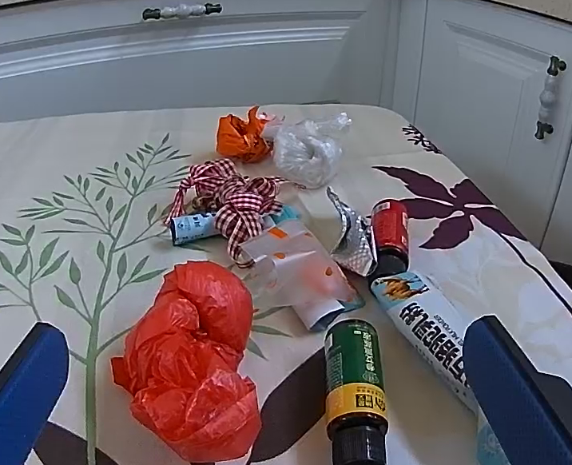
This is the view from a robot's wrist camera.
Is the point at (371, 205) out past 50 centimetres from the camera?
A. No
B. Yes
A.
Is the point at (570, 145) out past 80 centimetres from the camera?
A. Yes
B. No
B.
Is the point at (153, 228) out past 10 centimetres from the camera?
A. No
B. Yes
B.
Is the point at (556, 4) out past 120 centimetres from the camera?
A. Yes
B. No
B.
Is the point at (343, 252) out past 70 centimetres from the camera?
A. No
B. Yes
A.
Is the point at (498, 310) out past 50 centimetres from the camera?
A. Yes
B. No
B.
